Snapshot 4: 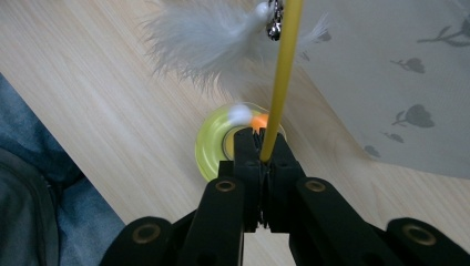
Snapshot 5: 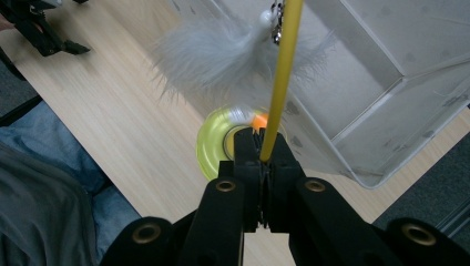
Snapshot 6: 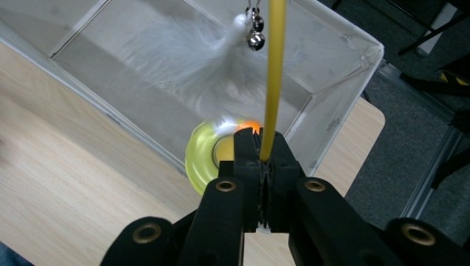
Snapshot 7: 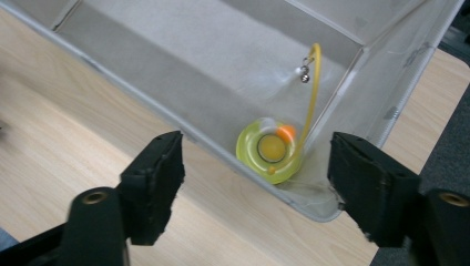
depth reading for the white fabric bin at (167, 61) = 38.6 cm.
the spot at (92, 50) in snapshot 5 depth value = 44.5 cm.
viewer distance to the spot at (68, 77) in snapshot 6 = 44.5 cm.
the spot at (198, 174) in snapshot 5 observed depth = 43.6 cm.
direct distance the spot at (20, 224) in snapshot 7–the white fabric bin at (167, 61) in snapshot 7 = 33.6 cm.
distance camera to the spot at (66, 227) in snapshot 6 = 41.5 cm.
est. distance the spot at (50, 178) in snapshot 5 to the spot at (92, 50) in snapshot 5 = 24.7 cm.
